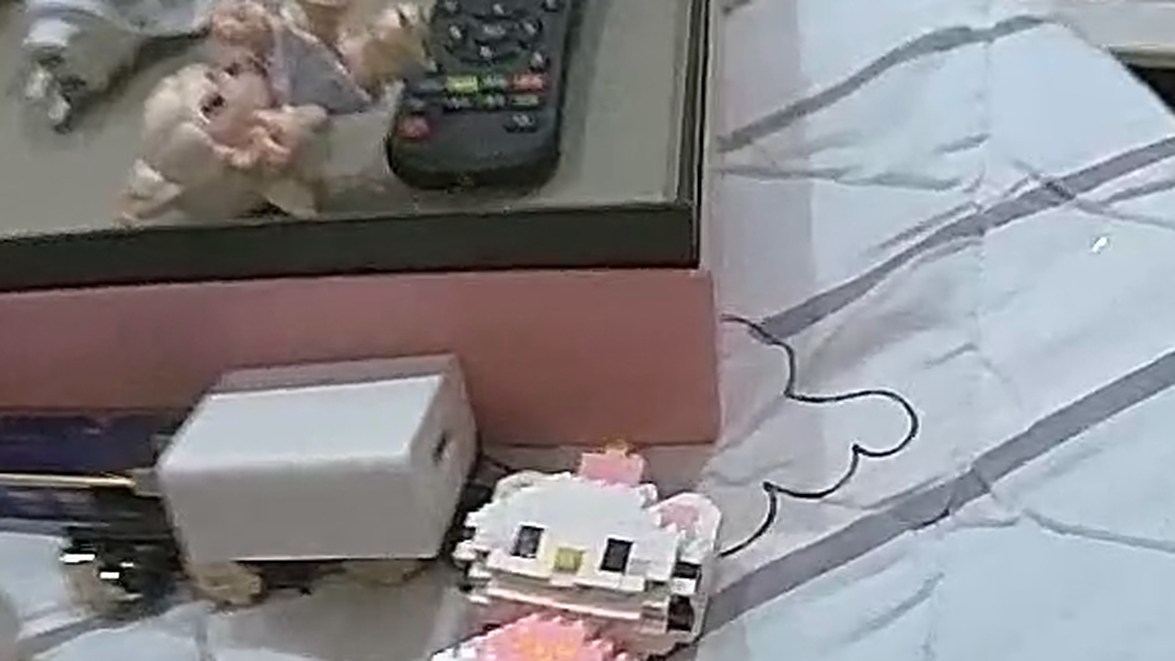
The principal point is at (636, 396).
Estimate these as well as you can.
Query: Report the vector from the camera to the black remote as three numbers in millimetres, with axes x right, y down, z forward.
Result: (-31, -109, 331)
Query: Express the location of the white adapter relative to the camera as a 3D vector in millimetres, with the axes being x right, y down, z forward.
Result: (-52, 10, 213)
